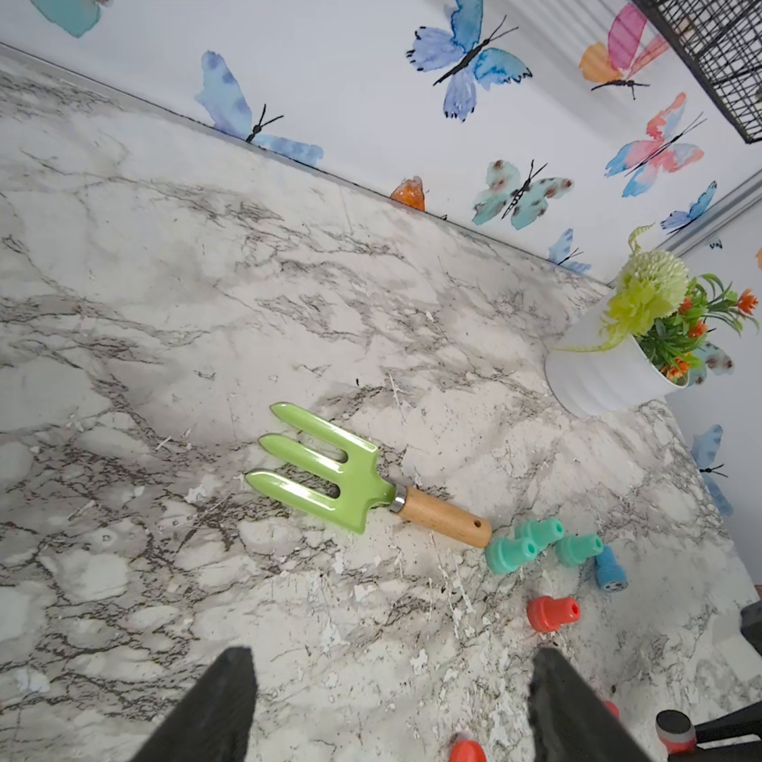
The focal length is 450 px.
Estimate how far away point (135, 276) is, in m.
0.31
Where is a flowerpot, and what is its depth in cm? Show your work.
Pixel: (599, 381)
Edges: (562, 405), (637, 345)
Size in the image = √((637 - 562)² + (405 - 345)²) = 96 px
True size ≈ 11.1 cm
Depth = focal length · true size / size in the image = 450 · 11.1 / 96 = 52.0 cm
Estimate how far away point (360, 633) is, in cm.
29.5
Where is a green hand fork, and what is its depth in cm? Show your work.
Pixel: (364, 491)
Edges: (260, 441), (488, 542)
Size in the image = √((488 - 260)² + (542 - 441)²) = 249 px
True size ≈ 18.8 cm
Depth = focal length · true size / size in the image = 450 · 18.8 / 249 = 34.0 cm
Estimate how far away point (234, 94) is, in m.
0.41
